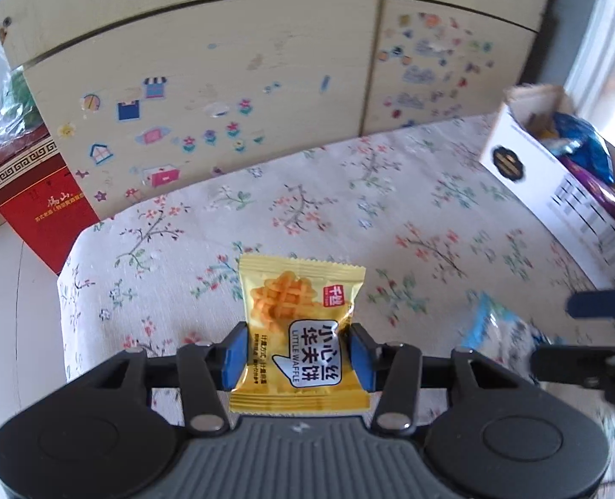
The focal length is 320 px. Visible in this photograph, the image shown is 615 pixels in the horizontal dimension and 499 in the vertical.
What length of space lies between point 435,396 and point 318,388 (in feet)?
0.257

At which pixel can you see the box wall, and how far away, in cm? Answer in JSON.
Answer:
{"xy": [560, 198], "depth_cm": 21.1}

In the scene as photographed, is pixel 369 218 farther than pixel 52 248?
No

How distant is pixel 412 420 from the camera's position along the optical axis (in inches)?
2.37

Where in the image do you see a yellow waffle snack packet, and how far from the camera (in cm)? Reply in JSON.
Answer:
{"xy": [299, 322], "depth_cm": 14.0}

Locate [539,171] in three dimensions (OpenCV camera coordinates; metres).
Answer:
(0.208, -0.071, 0.222)

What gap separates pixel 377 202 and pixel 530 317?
5.98 inches

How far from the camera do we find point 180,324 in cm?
17.9

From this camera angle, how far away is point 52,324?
0.436 meters

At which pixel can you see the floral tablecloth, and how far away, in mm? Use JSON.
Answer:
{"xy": [346, 206], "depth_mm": 246}

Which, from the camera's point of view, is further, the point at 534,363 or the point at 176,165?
the point at 176,165

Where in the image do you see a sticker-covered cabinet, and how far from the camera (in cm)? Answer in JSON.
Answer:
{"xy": [261, 80], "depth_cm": 21.5}

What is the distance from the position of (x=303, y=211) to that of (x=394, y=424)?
19.5cm

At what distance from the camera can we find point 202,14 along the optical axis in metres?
0.156

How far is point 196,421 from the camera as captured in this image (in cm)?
5.9

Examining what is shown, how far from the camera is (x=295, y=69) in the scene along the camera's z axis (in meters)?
0.219

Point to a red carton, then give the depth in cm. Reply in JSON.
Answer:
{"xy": [35, 198], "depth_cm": 33.4}

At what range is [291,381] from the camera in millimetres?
128

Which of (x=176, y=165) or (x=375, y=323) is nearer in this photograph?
(x=375, y=323)

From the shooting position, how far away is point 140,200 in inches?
9.85

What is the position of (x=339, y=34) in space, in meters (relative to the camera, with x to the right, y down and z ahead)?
(0.026, -0.168, 0.206)

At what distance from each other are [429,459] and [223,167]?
0.265m
